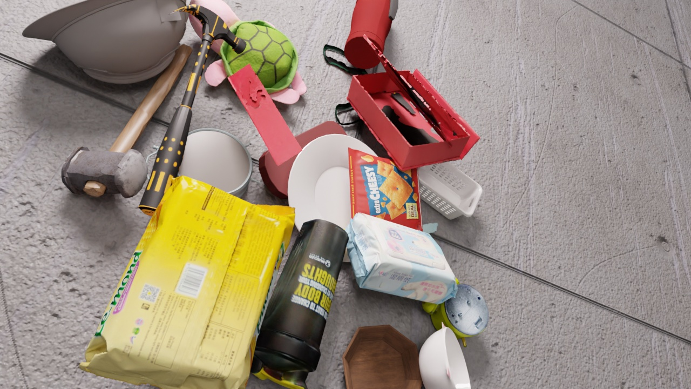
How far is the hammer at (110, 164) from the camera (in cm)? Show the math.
Opposite edges: (61, 179), (191, 49)
Physical span across the view ~ 27.4 cm
Span in the image = sqrt((191 - 61)**2 + (179 - 49)**2) = 184 px
Focal length ~ 500 px
Depth = focal length * physical span / span in the image = 500 * 27.4 / 184 = 74.5 cm
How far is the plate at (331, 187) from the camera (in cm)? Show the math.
Opposite edges: (344, 134), (344, 229)
Physical span across the view ~ 15.5 cm
Span in the image = 229 - 134 = 95 px
Depth = focal length * physical span / span in the image = 500 * 15.5 / 95 = 81.6 cm
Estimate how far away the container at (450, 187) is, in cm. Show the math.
Opposite edges: (418, 168), (475, 210)
Physical span across the view ~ 13.0 cm
Span in the image = sqrt((475 - 418)**2 + (210 - 168)**2) = 71 px
Depth = focal length * physical span / span in the image = 500 * 13.0 / 71 = 91.5 cm
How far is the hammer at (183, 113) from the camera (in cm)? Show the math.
Opposite edges: (191, 3), (151, 215)
Physical span across the view ~ 30.4 cm
Span in the image = sqrt((191 - 151)**2 + (215 - 3)**2) = 216 px
Depth = focal length * physical span / span in the image = 500 * 30.4 / 216 = 70.4 cm
